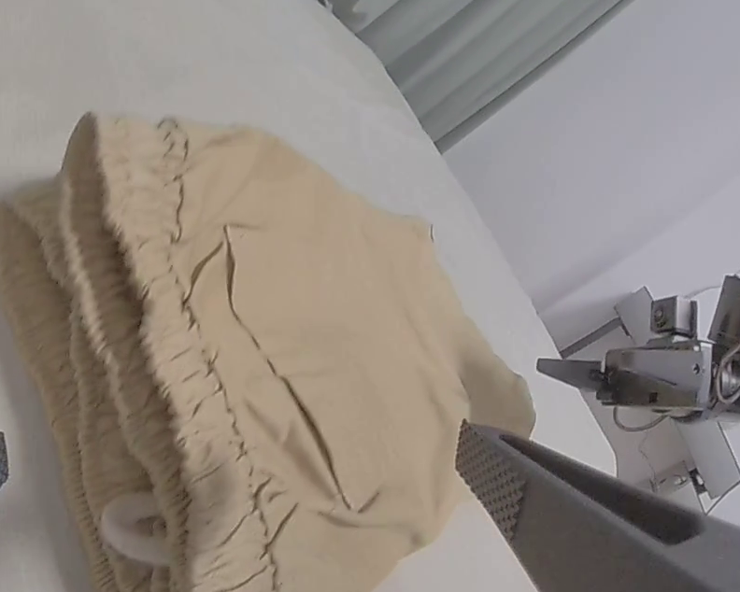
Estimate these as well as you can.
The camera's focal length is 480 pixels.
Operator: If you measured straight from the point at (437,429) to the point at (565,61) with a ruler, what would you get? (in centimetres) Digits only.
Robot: 225.6
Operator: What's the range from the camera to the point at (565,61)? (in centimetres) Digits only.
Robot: 205.8
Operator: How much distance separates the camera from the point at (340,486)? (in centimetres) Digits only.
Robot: 17.4
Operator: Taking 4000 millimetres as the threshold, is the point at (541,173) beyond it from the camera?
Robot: Nope.
